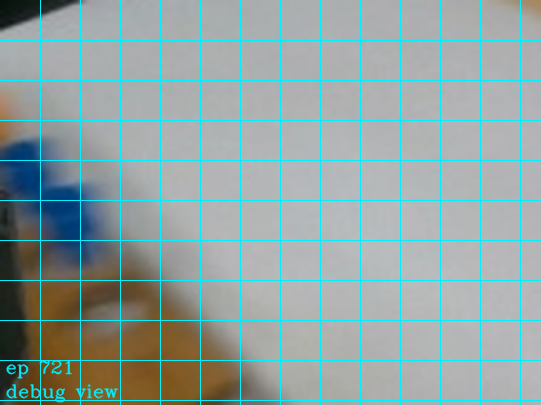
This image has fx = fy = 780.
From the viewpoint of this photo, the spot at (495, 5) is 51.4 centimeters away.
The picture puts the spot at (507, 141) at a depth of 40.4 centimeters.
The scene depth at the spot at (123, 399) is 20.6 centimeters.
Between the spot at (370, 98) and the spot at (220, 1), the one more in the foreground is the spot at (370, 98).
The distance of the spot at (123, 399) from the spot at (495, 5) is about 40.7 centimeters.
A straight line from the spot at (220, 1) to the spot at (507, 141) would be 24.7 centimeters long.
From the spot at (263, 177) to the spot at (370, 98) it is 8.9 centimeters.
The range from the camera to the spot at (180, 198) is 39.8 centimeters.
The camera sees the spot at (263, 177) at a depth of 40.4 centimeters.
